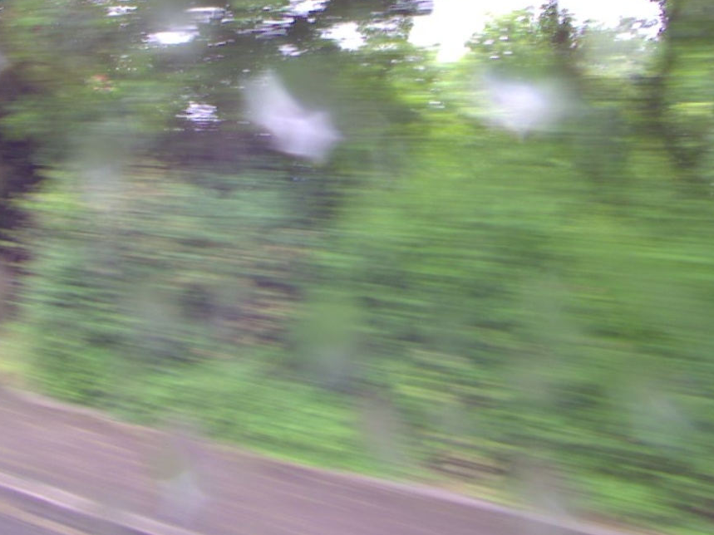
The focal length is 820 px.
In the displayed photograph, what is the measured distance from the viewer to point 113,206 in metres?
7.19

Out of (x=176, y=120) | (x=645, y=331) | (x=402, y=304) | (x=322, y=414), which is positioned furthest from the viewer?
(x=176, y=120)

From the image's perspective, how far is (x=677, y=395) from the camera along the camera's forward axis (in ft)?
18.7

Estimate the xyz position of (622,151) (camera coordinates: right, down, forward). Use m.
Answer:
(2.30, -0.98, 7.69)

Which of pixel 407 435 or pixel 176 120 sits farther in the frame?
pixel 176 120

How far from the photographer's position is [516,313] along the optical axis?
5.82 m

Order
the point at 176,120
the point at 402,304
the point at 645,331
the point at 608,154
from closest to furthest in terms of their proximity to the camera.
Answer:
1. the point at 645,331
2. the point at 402,304
3. the point at 608,154
4. the point at 176,120

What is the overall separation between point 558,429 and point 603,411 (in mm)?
307

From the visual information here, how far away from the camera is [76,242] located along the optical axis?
714 cm

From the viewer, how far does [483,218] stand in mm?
5744

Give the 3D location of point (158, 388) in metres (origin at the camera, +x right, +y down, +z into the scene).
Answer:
(-1.69, 0.99, 6.80)

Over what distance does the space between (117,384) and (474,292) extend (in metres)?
3.17

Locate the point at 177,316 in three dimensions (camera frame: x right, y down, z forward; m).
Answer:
(-1.56, 0.40, 6.94)

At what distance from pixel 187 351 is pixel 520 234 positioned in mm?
2918

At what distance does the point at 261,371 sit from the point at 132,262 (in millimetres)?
1461

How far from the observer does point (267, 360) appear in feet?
21.6

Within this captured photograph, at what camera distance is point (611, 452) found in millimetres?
5745

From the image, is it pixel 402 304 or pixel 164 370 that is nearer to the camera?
pixel 402 304

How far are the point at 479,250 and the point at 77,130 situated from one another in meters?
5.94

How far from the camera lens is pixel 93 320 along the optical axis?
6.99 meters

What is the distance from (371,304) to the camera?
6.32 metres

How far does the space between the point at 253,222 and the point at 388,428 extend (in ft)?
6.23

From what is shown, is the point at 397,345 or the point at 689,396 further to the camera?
the point at 397,345
